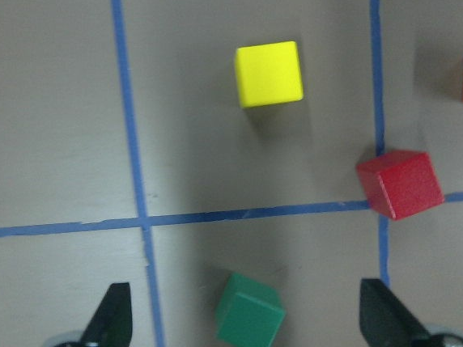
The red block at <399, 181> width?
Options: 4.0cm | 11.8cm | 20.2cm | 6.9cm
6.9cm
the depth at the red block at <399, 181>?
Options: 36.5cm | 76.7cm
36.5cm
